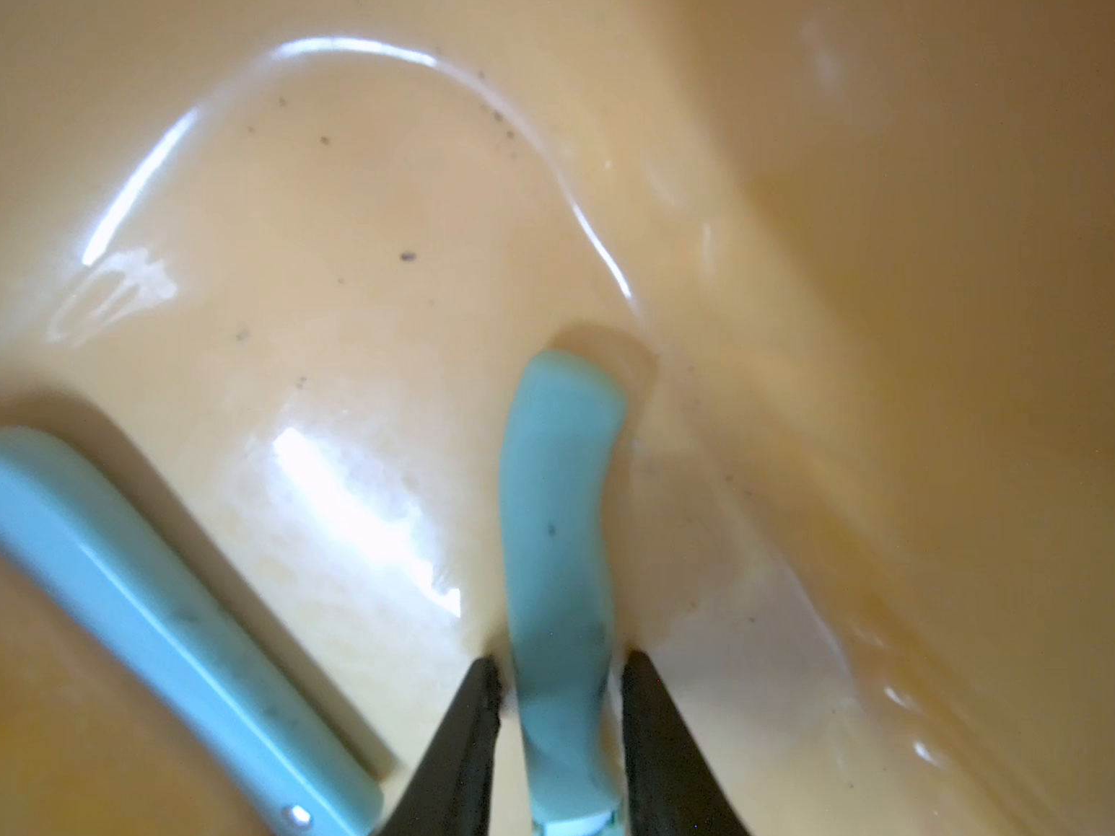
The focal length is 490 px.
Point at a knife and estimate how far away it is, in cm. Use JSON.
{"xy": [556, 511], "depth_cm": 8.1}
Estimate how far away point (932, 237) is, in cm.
7.8
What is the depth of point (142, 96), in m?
0.07
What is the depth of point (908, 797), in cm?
10.5
